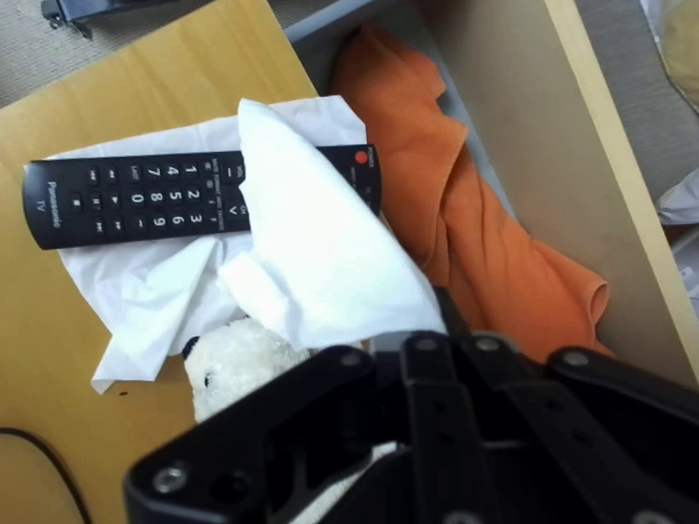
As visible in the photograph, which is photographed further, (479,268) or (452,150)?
(479,268)

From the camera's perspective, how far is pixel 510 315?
63.5 cm

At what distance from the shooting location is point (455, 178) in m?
0.619

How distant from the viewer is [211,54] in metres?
0.334

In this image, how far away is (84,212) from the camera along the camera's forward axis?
29.2 cm

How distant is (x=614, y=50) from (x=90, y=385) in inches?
38.55

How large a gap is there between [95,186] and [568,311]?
537mm

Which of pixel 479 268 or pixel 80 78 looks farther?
pixel 479 268

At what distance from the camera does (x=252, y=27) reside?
34.2cm

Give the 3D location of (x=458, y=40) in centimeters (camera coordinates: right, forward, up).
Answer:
(12.2, 60.9, 25.0)

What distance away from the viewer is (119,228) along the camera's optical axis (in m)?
0.300

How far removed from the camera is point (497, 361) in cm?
12.2

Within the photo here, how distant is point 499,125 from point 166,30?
1.376 feet

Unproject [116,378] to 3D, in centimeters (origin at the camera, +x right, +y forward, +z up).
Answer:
(-13.9, 31.2, -7.0)

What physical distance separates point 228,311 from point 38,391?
12.4 centimetres

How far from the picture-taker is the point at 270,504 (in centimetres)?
9.0

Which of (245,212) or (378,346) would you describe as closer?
(378,346)

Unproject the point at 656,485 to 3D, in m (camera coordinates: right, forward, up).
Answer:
(0.043, 0.077, -0.032)

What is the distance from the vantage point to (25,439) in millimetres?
314

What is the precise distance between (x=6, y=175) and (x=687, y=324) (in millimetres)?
625

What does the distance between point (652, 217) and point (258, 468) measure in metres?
0.555

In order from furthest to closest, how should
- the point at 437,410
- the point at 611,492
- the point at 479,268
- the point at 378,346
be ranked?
the point at 479,268 → the point at 378,346 → the point at 437,410 → the point at 611,492

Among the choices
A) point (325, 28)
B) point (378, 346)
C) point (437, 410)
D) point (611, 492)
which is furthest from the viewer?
point (325, 28)
